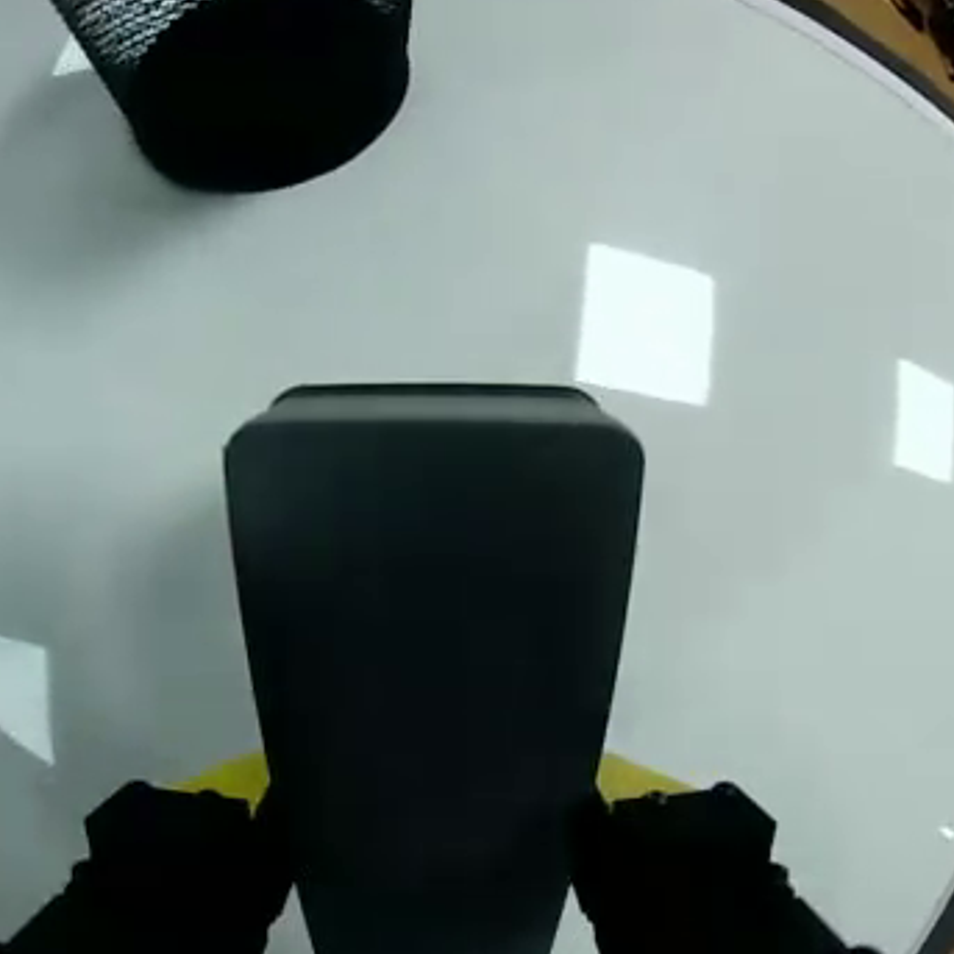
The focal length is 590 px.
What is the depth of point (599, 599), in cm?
7.1
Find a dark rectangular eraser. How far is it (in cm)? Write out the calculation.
Pixel: (435, 668)
Endpoints: (251, 681), (613, 681)
Span in the image = 613 - 251 = 362 px
Real span ≈ 4.9 cm
Depth = focal length * real span / span in the image = 590 * 4.9 / 362 = 8.0 cm
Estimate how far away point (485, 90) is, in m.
0.136
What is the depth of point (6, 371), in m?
0.132
